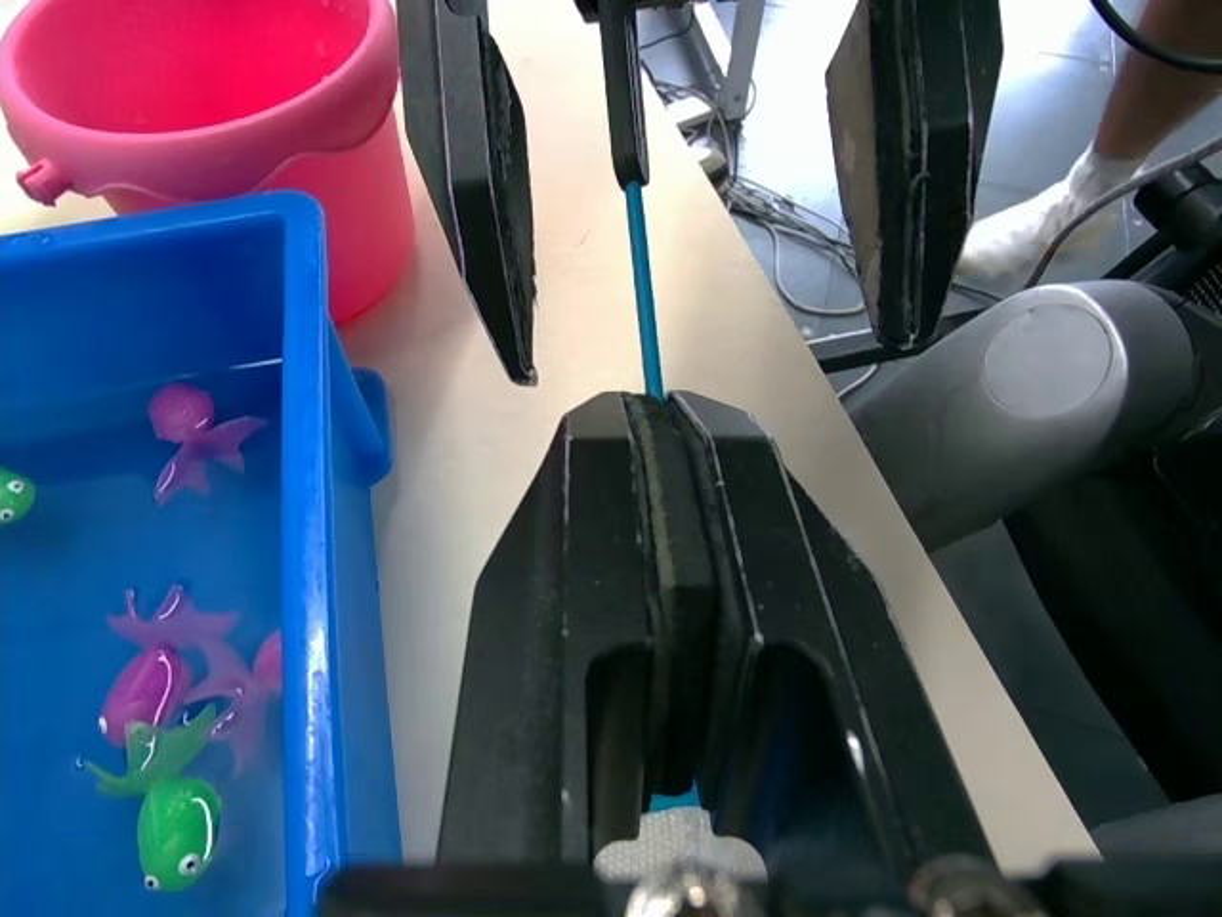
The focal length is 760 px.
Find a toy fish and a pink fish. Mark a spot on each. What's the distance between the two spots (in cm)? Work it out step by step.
Toy fish: pixel (180, 409), depth ~ 22.6 cm
Pink fish: pixel (149, 686), depth ~ 19.4 cm
Offset in the image plane ~ 7.5 cm
Depth offset = 22.6 - 19.4 = 3.2 cm
Distance = sqrt(offset in the image plane**2 + depth offset**2) = sqrt(7.5**2 + 3.2**2) = 8.2 cm
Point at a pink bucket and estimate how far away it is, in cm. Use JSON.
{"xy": [142, 104], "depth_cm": 26.0}
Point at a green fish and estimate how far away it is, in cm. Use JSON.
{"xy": [180, 810], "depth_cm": 17.1}
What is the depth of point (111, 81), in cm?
25.2
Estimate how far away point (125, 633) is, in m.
0.206
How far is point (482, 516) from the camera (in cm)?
24.7
